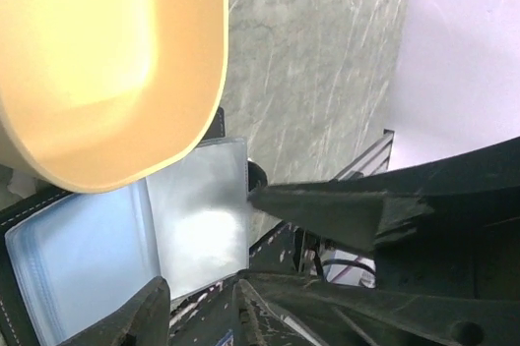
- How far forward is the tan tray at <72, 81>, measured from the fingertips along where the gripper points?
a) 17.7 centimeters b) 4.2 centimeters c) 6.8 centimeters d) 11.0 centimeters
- c)
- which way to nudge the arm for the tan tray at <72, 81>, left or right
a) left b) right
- a)
